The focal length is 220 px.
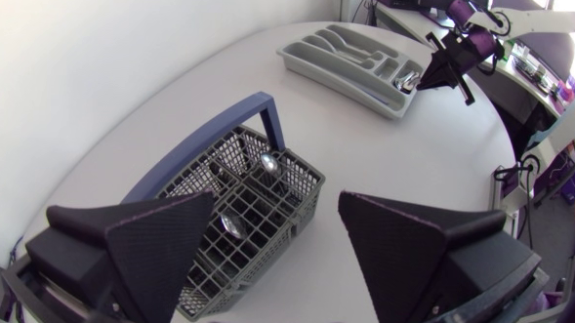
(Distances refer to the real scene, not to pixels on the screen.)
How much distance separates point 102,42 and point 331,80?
590 mm

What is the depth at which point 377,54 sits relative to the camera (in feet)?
1.784

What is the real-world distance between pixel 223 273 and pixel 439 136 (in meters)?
0.499

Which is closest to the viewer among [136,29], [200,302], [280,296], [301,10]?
[200,302]

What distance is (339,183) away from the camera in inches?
14.77

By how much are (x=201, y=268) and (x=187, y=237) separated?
14.4cm

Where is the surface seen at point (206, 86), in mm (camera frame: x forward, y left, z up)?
(548, 220, 202)

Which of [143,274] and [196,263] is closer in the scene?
[143,274]

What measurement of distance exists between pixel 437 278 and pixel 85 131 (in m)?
0.709

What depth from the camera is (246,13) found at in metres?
0.670

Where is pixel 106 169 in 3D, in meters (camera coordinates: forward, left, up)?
(0.406, 0.434, -0.031)

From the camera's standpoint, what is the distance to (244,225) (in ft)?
0.720

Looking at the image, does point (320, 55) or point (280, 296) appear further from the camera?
point (320, 55)

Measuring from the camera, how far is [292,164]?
25.9cm

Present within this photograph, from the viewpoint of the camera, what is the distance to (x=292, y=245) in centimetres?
32.0

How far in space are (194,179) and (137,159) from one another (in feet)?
0.913

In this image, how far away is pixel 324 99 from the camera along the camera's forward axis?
49.7 centimetres

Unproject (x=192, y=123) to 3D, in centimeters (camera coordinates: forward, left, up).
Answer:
(47.2, 21.8, 8.5)

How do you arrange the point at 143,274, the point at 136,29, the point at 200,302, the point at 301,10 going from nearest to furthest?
the point at 143,274 < the point at 200,302 < the point at 136,29 < the point at 301,10

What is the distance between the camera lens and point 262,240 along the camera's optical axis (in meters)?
0.222

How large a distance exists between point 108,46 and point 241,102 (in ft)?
1.647

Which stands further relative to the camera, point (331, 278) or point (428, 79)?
point (428, 79)

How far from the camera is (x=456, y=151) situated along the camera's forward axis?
396 millimetres
